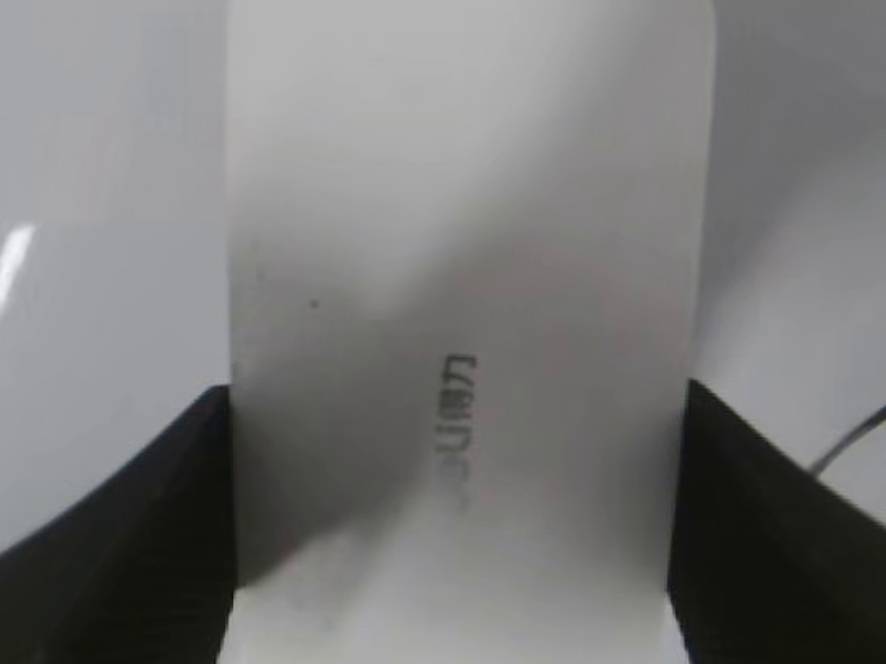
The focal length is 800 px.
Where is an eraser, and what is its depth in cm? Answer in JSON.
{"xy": [464, 317], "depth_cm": 10.2}
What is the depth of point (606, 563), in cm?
10.9
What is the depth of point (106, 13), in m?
0.18
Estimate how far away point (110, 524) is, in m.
0.08
